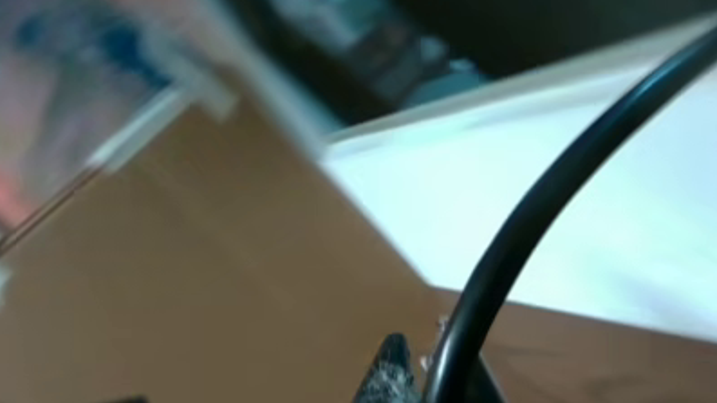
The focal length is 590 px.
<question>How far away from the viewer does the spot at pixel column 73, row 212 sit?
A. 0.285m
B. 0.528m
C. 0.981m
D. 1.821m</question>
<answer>C</answer>
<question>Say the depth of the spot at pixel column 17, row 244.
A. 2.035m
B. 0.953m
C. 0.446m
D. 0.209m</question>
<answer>B</answer>
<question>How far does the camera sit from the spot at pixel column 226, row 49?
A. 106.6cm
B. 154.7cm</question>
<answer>A</answer>
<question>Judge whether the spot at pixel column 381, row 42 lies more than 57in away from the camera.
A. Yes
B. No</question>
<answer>B</answer>
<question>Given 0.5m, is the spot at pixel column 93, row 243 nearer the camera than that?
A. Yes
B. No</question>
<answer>B</answer>
